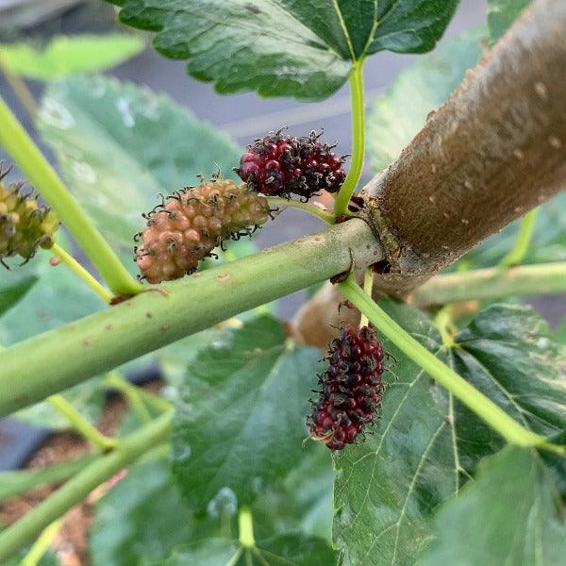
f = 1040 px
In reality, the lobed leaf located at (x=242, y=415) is 27 millimetres wide.
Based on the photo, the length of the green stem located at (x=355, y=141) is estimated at 23 millimetres.
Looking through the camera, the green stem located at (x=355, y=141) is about 154 millimetres away.
